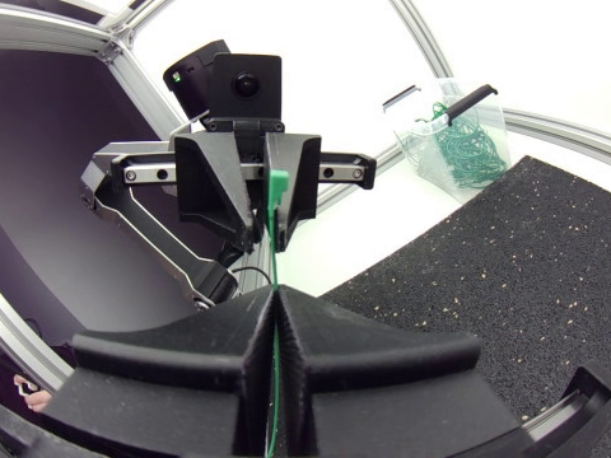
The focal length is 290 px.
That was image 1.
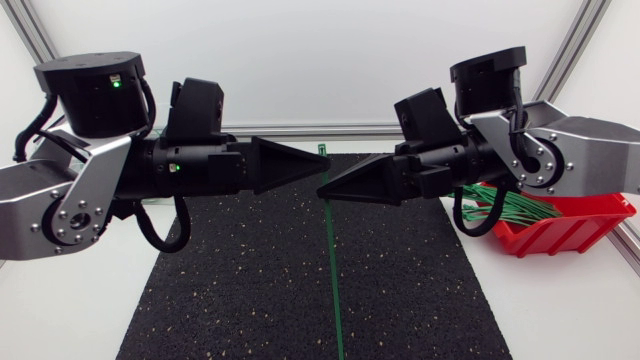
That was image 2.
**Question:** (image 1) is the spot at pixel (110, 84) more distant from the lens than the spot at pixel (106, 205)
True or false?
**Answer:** True

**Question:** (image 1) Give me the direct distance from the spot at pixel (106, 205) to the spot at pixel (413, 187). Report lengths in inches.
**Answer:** 24.0 inches

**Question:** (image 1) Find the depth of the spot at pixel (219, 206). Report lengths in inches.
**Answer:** 5.9 inches

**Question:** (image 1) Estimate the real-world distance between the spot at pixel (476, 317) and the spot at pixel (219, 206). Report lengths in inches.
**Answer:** 12.2 inches

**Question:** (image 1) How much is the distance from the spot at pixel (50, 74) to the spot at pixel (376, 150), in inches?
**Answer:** 97.3 inches

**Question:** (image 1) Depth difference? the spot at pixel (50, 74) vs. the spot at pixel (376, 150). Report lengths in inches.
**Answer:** 21.8 inches

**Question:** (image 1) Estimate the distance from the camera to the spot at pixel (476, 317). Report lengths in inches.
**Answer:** 11.4 inches

